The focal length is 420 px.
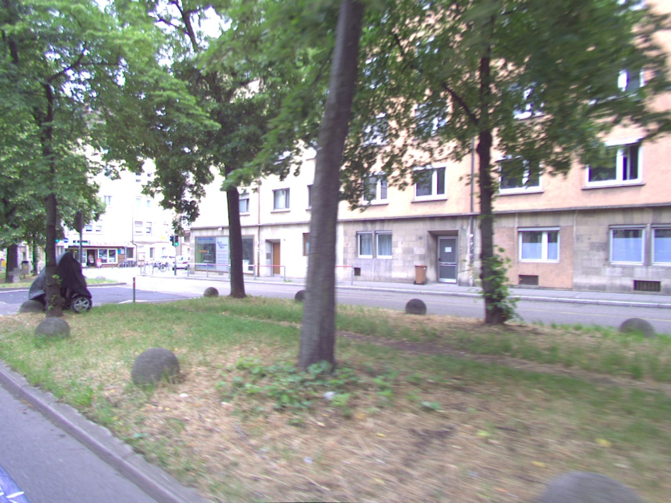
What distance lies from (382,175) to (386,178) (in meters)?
0.34

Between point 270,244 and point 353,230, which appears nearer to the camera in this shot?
point 353,230

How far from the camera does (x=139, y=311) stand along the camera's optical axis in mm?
9390

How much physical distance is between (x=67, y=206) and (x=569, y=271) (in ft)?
79.1

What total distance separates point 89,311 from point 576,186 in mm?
16323

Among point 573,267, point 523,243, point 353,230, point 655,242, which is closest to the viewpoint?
point 655,242

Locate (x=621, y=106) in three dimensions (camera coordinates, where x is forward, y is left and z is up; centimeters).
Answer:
(367, -241, 119)

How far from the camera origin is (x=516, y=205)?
56.7 ft

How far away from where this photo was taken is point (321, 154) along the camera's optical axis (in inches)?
166

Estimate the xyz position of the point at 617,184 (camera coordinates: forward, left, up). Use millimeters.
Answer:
(15157, -9798, 2266)

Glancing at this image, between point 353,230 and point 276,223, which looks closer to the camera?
point 353,230

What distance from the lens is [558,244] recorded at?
16.4m

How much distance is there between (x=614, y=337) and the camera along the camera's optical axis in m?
6.63

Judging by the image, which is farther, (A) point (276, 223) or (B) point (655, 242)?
(A) point (276, 223)

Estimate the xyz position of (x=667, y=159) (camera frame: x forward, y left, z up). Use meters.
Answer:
(14.34, -10.87, 2.94)

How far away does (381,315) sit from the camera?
922cm

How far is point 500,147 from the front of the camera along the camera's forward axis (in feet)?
25.5

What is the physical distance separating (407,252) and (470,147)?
44.6ft

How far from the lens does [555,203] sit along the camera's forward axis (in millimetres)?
16390

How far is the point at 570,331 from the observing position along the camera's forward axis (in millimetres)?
6864

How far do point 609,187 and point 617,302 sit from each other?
14.9ft

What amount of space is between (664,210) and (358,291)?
10.8 m

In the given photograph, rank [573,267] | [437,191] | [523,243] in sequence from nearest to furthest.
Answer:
[573,267], [523,243], [437,191]
